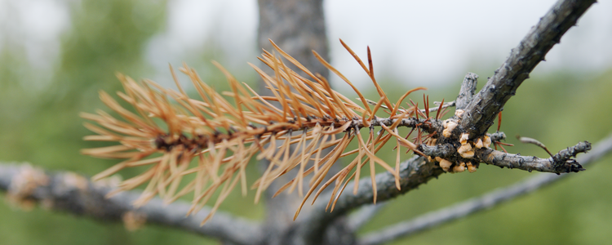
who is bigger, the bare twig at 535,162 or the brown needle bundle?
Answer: brown needle bundle
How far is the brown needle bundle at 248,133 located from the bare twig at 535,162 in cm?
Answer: 11.5
